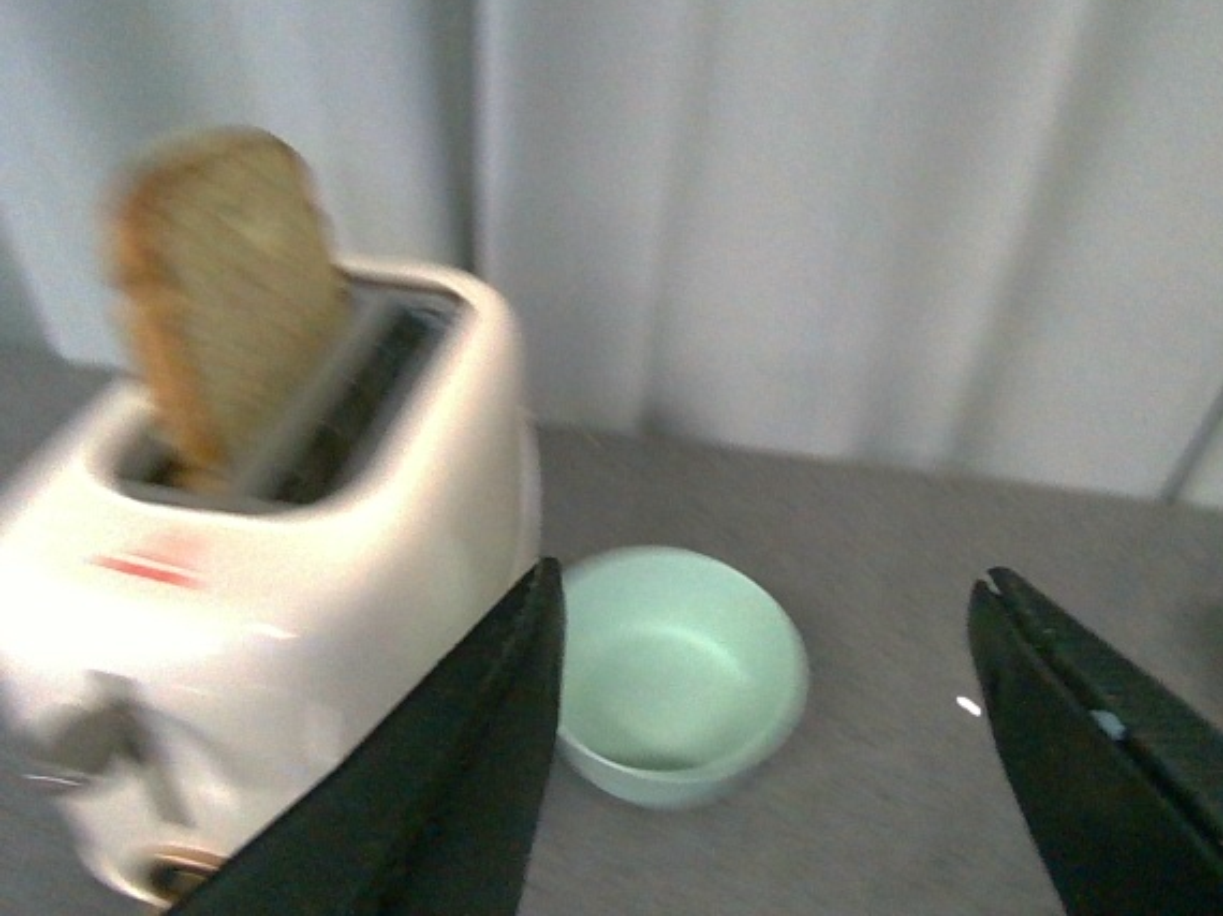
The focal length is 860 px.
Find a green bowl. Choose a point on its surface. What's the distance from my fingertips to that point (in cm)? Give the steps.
Where the fingertips would meet: at (760, 594), depth ≈ 10.2 cm
Green bowl: at (683, 668), depth ≈ 42.6 cm
Ahead = object depth - fingertip depth = 42.6 - 10.2 = 32.4 cm
Right of the fingertips ≈ -1.0 cm
Down from the fingertips ≈ 10.5 cm
Total distance = sqrt(ahead^2 + right^2 + down^2) = sqrt(32.4^2 + (-1.0)^2 + 10.5^2) = 34.1 cm
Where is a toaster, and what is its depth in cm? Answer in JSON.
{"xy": [202, 648], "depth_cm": 22.4}
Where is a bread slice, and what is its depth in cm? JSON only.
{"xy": [237, 294], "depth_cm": 28.9}
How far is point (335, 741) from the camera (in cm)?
24.9
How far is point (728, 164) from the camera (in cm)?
46.2
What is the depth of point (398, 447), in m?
0.289
